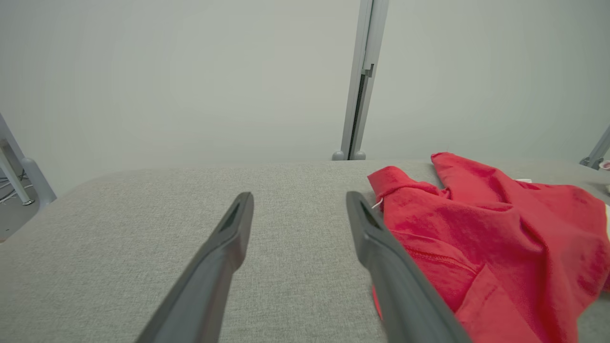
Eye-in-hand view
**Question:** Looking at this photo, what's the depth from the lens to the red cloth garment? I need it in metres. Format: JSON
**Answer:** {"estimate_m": 0.193}

